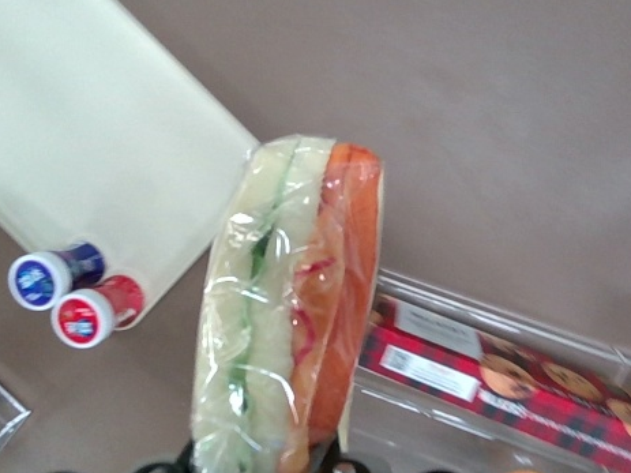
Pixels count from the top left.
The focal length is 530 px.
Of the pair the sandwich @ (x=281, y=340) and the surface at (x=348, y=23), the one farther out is the surface at (x=348, y=23).
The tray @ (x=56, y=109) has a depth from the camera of 546 mm.
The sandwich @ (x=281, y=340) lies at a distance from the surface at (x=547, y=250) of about 419 mm.
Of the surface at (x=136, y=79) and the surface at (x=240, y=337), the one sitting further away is the surface at (x=136, y=79).
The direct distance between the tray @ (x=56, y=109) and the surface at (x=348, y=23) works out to 314 mm.
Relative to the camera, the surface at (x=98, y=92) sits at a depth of 535 mm.
